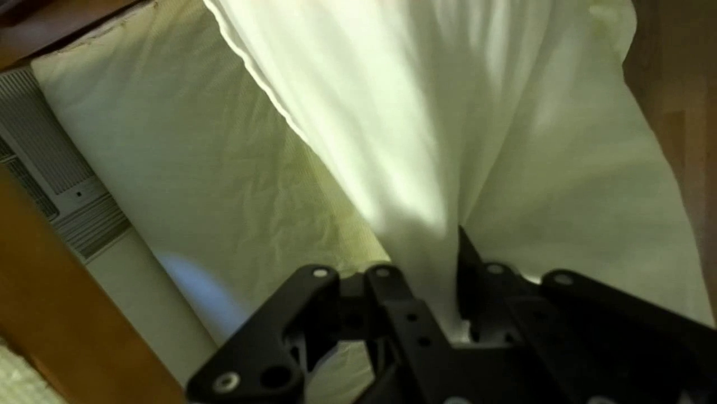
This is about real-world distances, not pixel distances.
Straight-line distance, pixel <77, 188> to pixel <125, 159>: 24 cm.
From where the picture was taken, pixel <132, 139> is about 127 cm away.
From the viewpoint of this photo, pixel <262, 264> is 139 cm away.
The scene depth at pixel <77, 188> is 142 cm.
